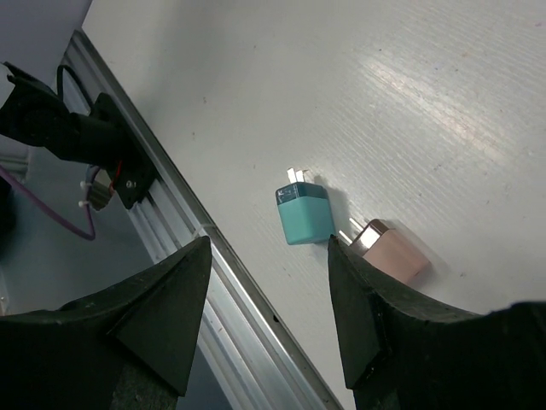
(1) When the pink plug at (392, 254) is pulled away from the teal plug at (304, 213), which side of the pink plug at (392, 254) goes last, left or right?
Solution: left
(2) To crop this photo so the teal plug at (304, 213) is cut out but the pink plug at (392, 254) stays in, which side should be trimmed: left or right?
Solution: left
